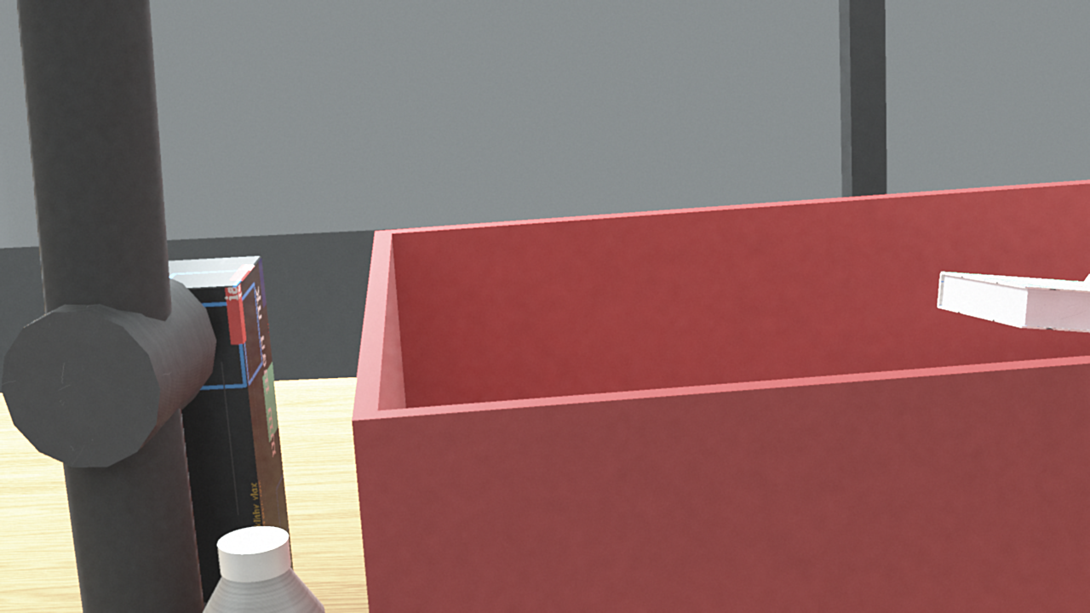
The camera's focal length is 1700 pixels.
| estimated 3D distance, the point at (873, 350) to the point at (736, 375) | 4 inches |
| larger camera distance the point at (352, 260) or the point at (62, 489) | The point at (352, 260) |
| range to the point at (873, 350) | 45 inches |
| the point at (652, 323) depth from viewpoint | 44 inches |
| depth reading for the point at (73, 298) | 30 inches |
| d(the point at (73, 298), the point at (352, 260)) | 171 inches |
| the point at (313, 396)/the point at (736, 375) farther from lens | The point at (313, 396) |
